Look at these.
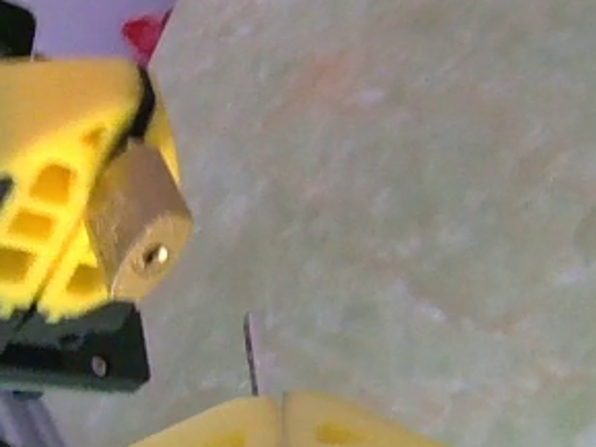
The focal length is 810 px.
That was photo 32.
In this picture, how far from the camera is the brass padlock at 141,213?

About 6.4 in.

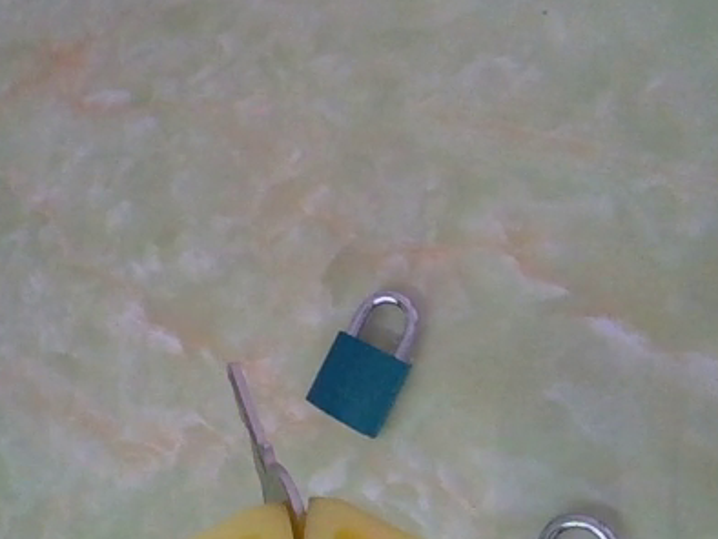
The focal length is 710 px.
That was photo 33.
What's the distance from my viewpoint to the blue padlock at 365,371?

About 8.3 in.

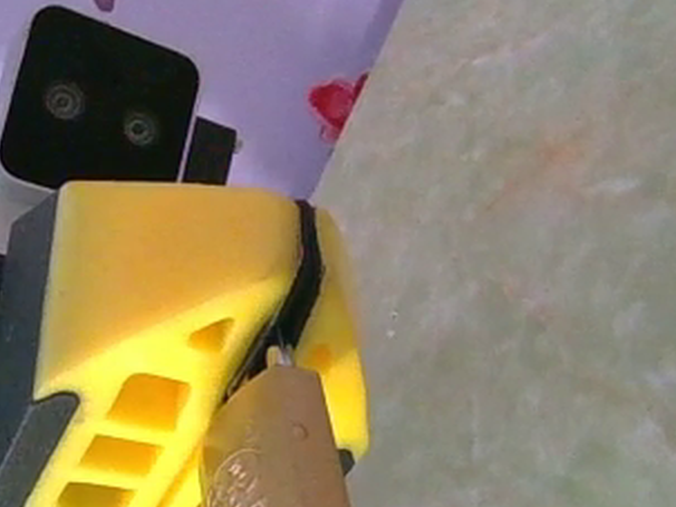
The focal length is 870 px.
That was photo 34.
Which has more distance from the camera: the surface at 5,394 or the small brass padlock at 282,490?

The surface at 5,394.

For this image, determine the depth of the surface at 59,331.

About 4.5 in.

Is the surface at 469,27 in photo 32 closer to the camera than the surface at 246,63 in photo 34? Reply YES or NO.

YES.

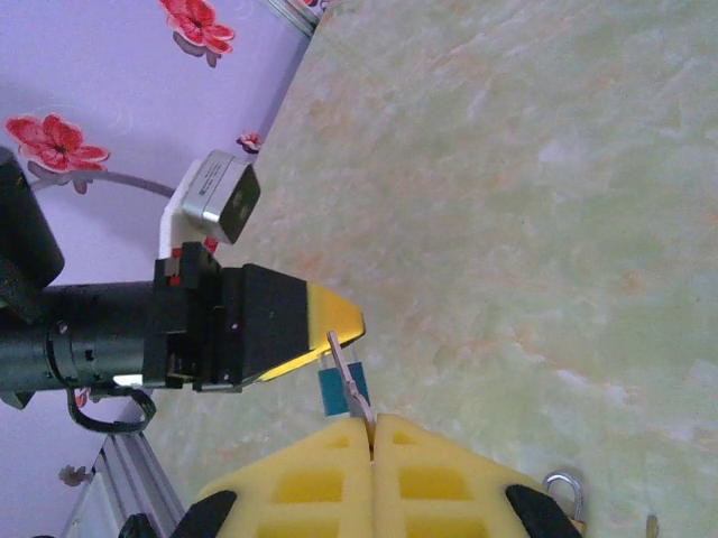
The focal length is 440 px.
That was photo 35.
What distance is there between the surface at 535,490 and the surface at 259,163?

About 25.2 in.

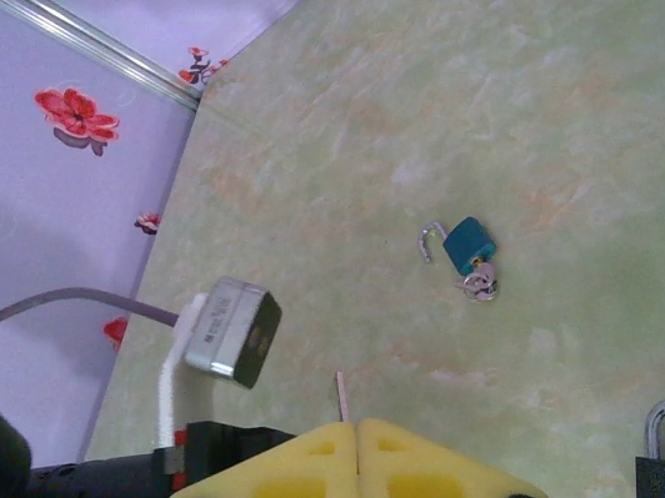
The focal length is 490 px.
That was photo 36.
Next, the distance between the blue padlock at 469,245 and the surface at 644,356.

About 4.0 in.

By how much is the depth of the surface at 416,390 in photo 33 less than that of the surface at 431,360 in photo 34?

8.0 in.

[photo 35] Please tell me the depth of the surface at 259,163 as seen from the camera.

About 25.4 in.

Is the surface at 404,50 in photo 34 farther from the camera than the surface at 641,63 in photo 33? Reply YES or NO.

YES.

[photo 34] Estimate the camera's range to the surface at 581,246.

About 14.1 in.

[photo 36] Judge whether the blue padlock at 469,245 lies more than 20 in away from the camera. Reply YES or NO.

NO.

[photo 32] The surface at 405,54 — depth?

About 15.1 in.

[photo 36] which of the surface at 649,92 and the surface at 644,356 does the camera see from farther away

The surface at 649,92.

